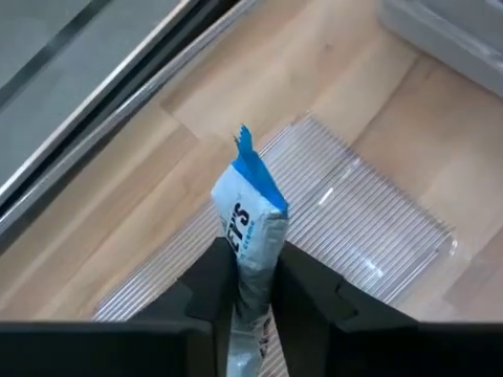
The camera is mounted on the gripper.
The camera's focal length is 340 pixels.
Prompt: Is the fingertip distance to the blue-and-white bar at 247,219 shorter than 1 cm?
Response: No.

